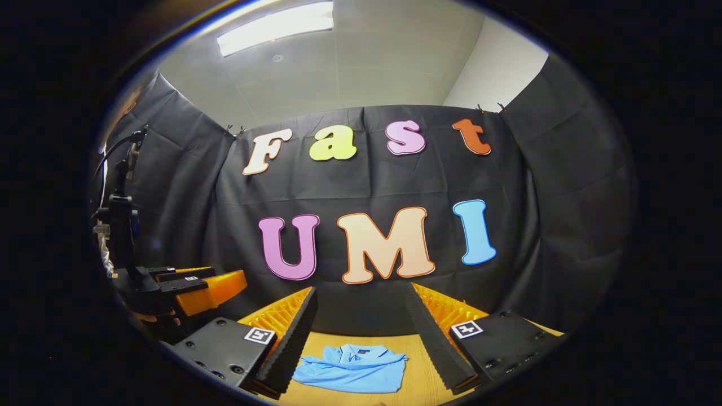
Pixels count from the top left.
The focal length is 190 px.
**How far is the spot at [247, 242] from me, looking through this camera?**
Approximately 0.660 metres.

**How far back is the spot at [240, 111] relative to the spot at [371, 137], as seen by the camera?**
Approximately 0.940 metres.

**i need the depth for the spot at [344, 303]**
Approximately 0.606 metres.

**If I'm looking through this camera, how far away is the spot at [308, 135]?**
Approximately 0.846 metres.

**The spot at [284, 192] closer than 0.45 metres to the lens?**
No.

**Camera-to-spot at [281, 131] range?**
Approximately 0.830 metres.

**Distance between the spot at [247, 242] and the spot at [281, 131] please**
Approximately 0.667 metres.

